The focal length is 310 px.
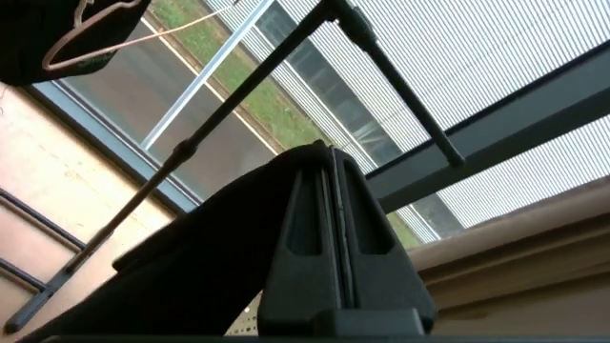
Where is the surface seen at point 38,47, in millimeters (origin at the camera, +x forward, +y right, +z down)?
(566, -500, -237)

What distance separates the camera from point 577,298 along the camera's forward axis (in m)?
0.876

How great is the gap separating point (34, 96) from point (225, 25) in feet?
2.756

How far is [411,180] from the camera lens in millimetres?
920

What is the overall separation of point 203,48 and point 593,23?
1165 mm

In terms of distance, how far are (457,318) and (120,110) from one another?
153.8cm

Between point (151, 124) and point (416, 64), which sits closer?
point (416, 64)

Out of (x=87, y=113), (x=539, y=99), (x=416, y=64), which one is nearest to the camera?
(x=539, y=99)

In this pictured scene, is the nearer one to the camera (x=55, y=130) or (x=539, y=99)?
(x=539, y=99)

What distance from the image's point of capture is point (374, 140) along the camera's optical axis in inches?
45.36

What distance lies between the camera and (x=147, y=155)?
1.363 metres

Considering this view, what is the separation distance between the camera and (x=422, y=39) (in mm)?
952

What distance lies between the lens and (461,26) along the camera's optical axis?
908mm

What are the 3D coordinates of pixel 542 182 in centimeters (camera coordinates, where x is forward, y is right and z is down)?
(102.9, 80.7, 3.1)

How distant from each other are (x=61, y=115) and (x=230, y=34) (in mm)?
783

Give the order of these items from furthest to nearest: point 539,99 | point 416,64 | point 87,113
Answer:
1. point 87,113
2. point 416,64
3. point 539,99

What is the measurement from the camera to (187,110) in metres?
1.224

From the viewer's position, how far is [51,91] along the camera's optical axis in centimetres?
119.7

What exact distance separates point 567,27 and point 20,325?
1.769m

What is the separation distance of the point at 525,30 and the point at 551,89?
21.3 centimetres

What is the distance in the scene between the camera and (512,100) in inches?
33.89

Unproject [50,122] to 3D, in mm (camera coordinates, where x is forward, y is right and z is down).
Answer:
(1186, -996, -200)
